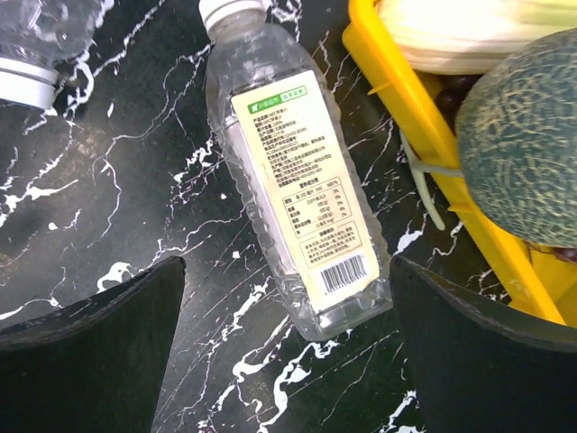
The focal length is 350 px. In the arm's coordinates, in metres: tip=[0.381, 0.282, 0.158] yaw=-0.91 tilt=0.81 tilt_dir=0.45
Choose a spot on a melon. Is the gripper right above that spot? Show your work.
Melon: pixel (516, 126)
Where the gripper would land: (264, 242)
Offset right in the picture ≈ 0.115 m
Offset up in the picture ≈ 0.062 m
Picture right, in the arm's axes = (cos(yaw), sin(yaw)) = (cos(-0.91), sin(-0.91)) = (0.614, -0.790)
Picture up, in the arm's axes = (-sin(yaw), cos(yaw)) = (0.790, 0.614)
Move = offset right · picture right + offset up · picture up = 0.115 · (0.614, -0.790) + 0.062 · (0.790, 0.614) = (0.120, -0.053) m
New position = tip + move = (0.381, 0.282) + (0.120, -0.053) = (0.501, 0.229) m
Distance to move = √(0.120² + (-0.053)²) = 0.131 m
Lined up (within 0.02 m)? 0.131 ≥ 0.02, so no
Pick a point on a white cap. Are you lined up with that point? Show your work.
White cap: pixel (27, 85)
Where the gripper would land: (264, 242)
Offset right in the picture ≈ -0.137 m
Offset up in the picture ≈ 0.096 m
Picture right, in the arm's axes = (cos(yaw), sin(yaw)) = (cos(-0.91), sin(-0.91)) = (0.614, -0.790)
Picture up, in the arm's axes = (-sin(yaw), cos(yaw)) = (0.790, 0.614)
Move = offset right · picture right + offset up · picture up = -0.137 · (0.614, -0.790) + 0.096 · (0.790, 0.614) = (-0.008, 0.167) m
New position = tip + move = (0.381, 0.282) + (-0.008, 0.167) = (0.373, 0.449) m
Distance to move = √((-0.008)² + 0.167²) = 0.167 m
Lined up (within 0.02 m)? 0.167 ≥ 0.02, so no
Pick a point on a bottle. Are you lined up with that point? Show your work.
Bottle: pixel (273, 110)
Where the gripper would land: (264, 242)
Offset right in the picture ≈ 0.004 m
Offset up in the picture ≈ 0.078 m
Picture right, in the arm's axes = (cos(yaw), sin(yaw)) = (cos(-0.91), sin(-0.91)) = (0.614, -0.790)
Picture up, in the arm's axes = (-sin(yaw), cos(yaw)) = (0.790, 0.614)
Move = offset right · picture right + offset up · picture up = 0.004 · (0.614, -0.790) + 0.078 · (0.790, 0.614) = (0.064, 0.045) m
New position = tip + move = (0.381, 0.282) + (0.064, 0.045) = (0.445, 0.327) m
Distance to move = √(0.064² + 0.045²) = 0.078 m
Lined up (within 0.02 m)? 0.078 ≥ 0.02, so no
